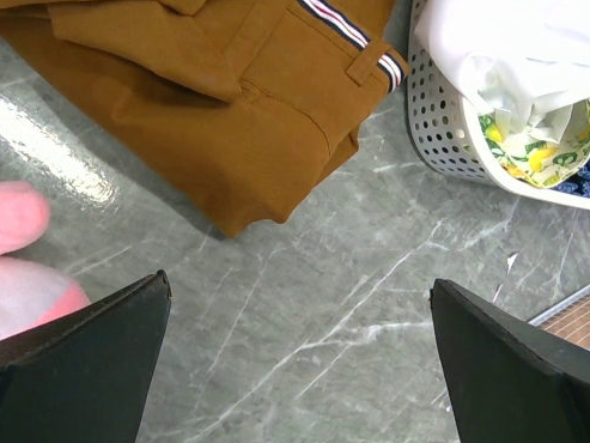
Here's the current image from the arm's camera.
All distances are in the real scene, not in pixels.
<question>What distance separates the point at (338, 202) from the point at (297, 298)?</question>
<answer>Around 3.1 inches.</answer>
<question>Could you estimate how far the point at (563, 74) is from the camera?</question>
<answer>Around 12.0 inches.</answer>
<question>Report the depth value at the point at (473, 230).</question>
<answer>Around 17.2 inches.</answer>
